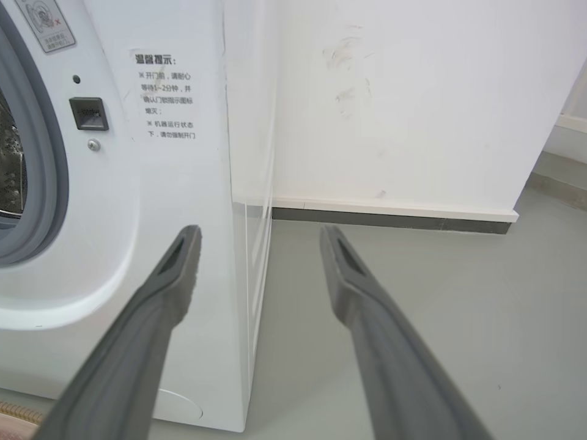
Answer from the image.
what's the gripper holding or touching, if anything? nothing that i can see
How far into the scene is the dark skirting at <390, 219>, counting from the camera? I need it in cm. 91.9 centimetres
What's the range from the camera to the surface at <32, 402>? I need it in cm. 43.5 centimetres
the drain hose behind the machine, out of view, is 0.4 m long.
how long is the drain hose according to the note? the note says the drain hose is 0.4 m long.
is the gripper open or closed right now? the gripper is open, with a clear gap between its two fingers.
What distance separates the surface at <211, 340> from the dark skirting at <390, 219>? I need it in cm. 72.6 centimetres
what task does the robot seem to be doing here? it's hard to say for sure, but it may be a laundry task, since the gripper is beside what looks like a front-loading washing machine.
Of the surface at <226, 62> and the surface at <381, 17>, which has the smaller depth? the surface at <226, 62>
